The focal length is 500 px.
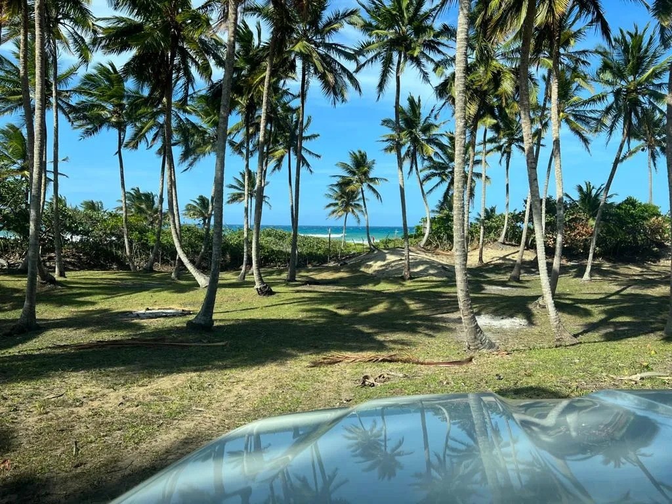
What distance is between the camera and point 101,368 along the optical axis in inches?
309

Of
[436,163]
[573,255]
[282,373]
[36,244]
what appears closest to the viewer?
[282,373]

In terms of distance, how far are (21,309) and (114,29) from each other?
10.8 meters

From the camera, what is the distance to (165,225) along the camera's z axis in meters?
40.9

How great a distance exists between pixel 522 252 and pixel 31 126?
69.2 feet

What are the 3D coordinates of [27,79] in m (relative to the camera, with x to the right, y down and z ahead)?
(-7.78, -4.36, 12.62)

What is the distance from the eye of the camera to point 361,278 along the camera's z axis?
26.0 meters

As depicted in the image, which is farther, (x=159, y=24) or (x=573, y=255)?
(x=573, y=255)

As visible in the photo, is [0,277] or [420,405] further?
[0,277]

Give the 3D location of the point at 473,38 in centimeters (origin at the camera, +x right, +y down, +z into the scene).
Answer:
(517, -804, 1884)

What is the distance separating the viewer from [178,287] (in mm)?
20703

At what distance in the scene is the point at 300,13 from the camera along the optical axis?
55.6 ft

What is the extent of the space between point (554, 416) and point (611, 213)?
34.2 metres

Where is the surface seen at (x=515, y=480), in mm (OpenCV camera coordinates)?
(532, 679, 1485)

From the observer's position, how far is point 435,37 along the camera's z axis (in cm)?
2394

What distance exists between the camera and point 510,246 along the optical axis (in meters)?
35.7

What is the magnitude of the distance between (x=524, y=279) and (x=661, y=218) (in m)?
14.4

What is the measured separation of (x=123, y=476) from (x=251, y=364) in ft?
14.8

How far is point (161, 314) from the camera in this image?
1416cm

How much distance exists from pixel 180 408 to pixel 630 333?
11.2 m

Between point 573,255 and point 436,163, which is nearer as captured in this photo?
point 573,255

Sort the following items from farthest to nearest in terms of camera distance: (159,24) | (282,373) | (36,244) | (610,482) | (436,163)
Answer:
(436,163), (159,24), (36,244), (282,373), (610,482)

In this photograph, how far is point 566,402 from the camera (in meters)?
2.53
